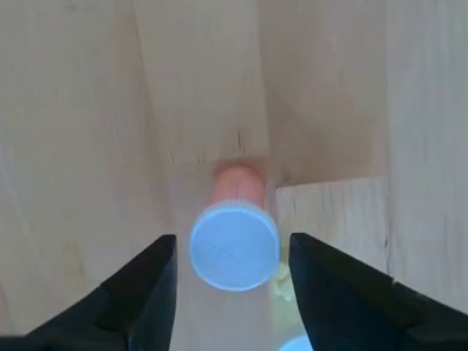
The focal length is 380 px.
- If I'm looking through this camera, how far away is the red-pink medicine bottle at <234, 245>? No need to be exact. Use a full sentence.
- From the lens, the red-pink medicine bottle at <234, 245> is about 103 mm away.
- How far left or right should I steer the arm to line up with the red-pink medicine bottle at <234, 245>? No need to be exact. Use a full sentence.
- Taken left-right from the claw, the red-pink medicine bottle at <234, 245> is located 2 mm to the left.
